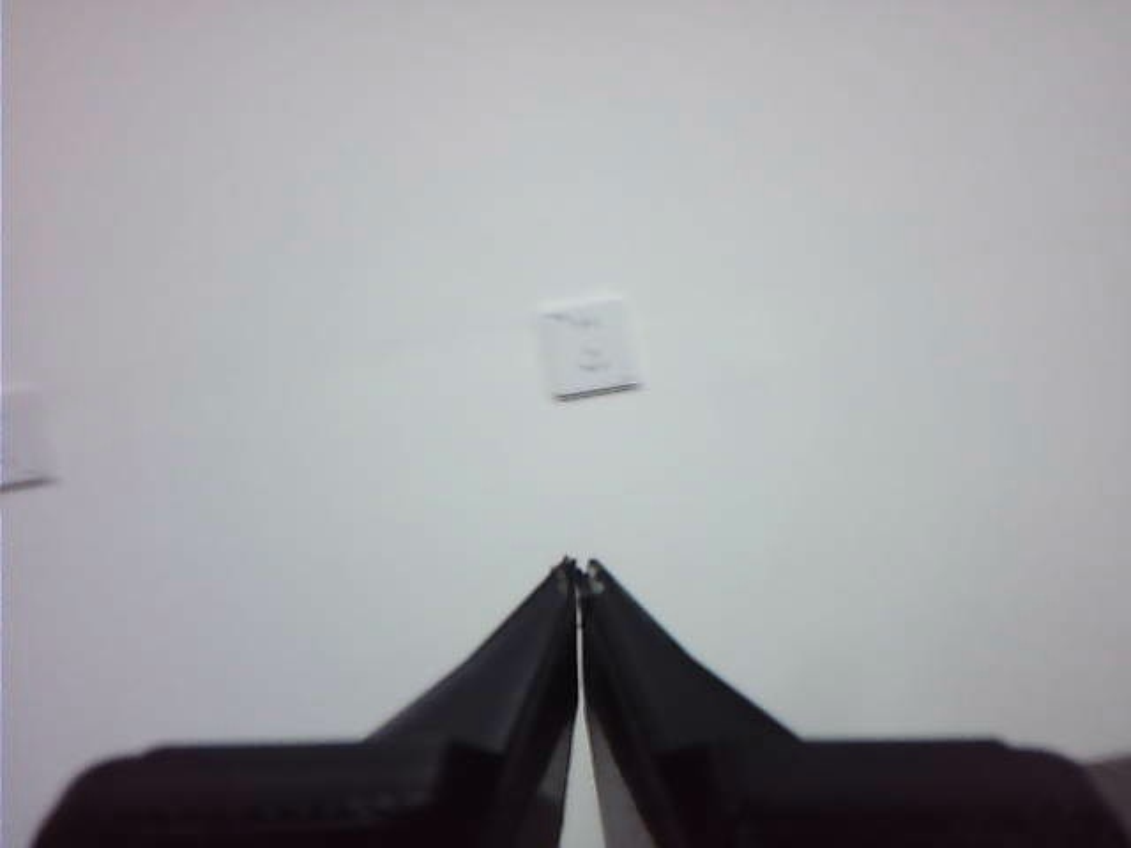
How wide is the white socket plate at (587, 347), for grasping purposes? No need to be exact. Best guess: 10 centimetres.
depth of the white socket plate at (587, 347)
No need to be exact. Approximately 81 centimetres.
